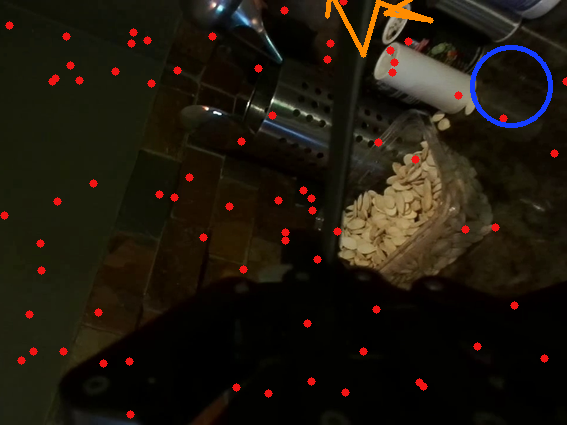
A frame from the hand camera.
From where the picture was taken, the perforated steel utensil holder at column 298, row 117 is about 0.450 meters away.
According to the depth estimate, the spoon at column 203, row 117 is 0.444 meters from the camera.
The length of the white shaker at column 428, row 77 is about 0.098 meters.
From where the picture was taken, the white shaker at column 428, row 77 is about 0.421 meters away.
